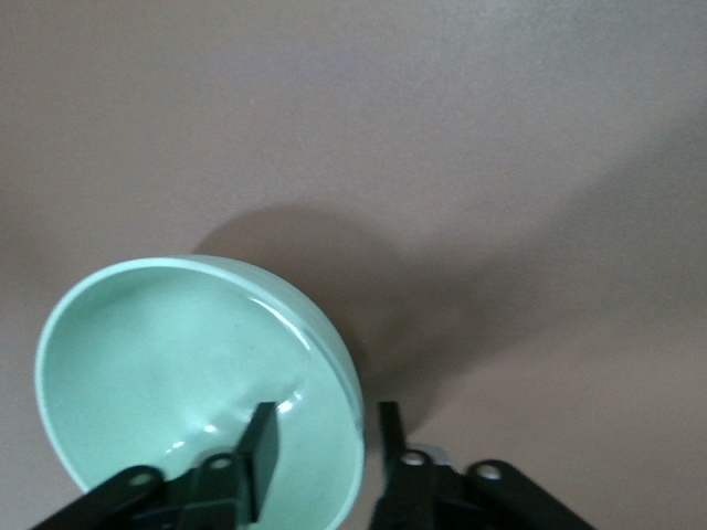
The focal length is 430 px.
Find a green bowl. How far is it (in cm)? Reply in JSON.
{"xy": [160, 352], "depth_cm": 18.4}
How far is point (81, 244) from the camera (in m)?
0.210
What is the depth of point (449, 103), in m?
0.162
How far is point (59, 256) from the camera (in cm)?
21.4
